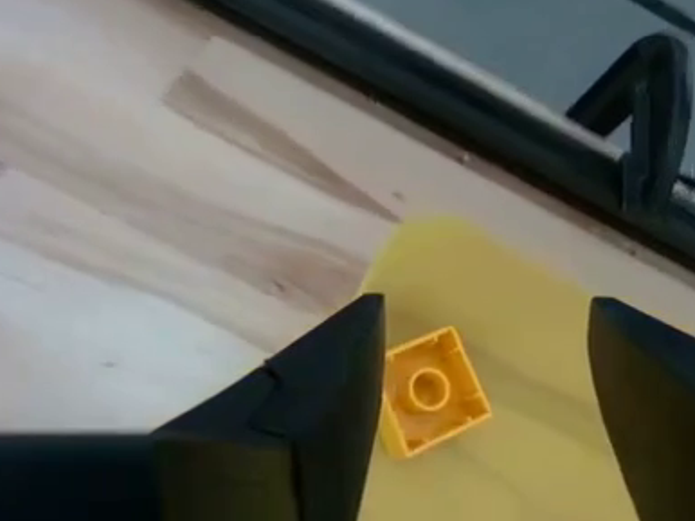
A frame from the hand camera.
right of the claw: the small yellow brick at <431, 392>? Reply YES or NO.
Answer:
NO.
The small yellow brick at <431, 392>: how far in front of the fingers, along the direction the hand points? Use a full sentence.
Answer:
Measured along the approach axis, the fingertips are short of the small yellow brick at <431, 392> by 65 mm.
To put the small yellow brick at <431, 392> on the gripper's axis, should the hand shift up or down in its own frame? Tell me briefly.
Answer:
Go down.
